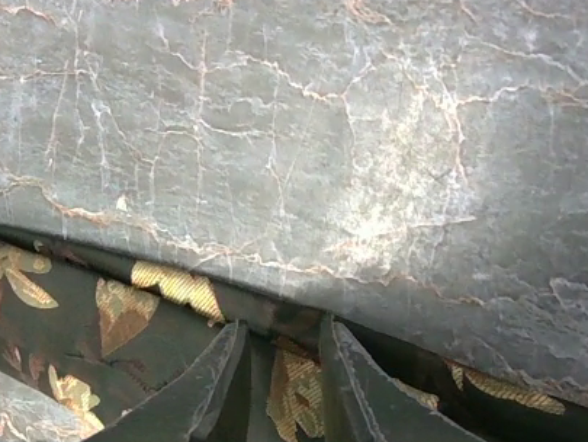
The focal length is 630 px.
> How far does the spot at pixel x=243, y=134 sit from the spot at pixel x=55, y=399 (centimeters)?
~10.7 centimeters
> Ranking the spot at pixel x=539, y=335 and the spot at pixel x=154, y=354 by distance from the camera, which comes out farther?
the spot at pixel x=154, y=354
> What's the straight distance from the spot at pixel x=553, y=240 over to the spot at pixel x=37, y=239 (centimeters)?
~15.3 centimeters
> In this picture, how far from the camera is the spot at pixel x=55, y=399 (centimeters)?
~19.6 centimeters
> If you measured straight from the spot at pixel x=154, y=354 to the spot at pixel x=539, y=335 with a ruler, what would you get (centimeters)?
~10.0 centimeters
